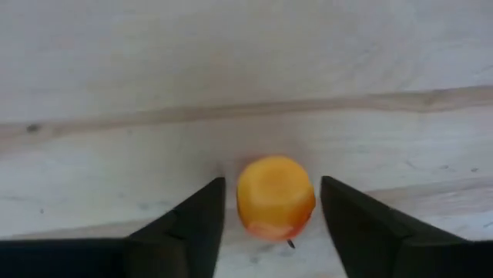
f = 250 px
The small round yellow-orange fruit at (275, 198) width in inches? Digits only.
1.1
